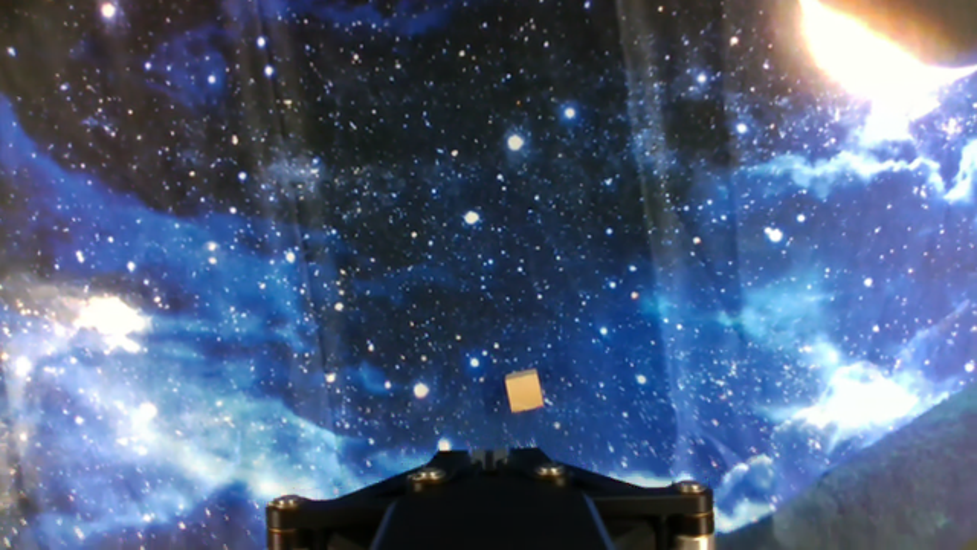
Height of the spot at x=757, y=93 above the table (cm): 0.0
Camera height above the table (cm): 42.2
